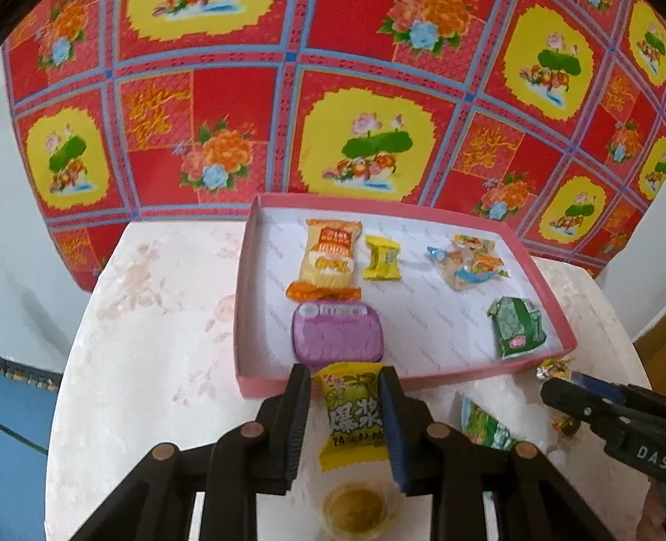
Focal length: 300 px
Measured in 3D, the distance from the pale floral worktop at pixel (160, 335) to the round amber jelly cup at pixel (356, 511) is 165 mm.
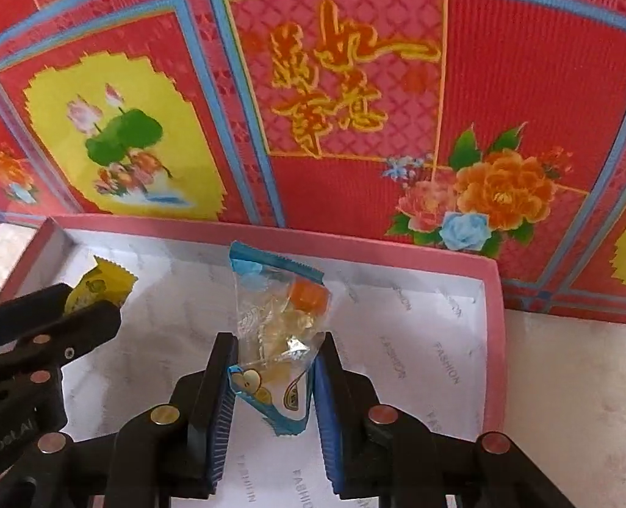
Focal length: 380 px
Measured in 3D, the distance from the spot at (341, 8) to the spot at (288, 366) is 106 mm.
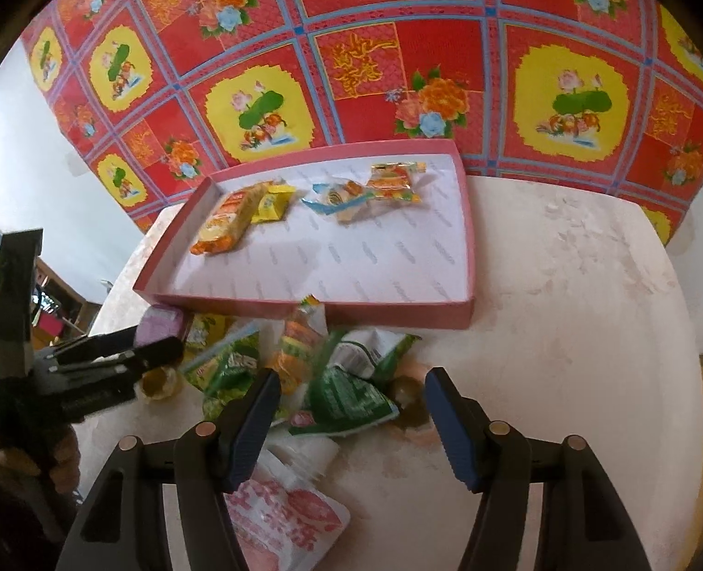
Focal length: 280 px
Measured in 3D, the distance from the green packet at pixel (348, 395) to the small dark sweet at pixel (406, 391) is 29 mm.
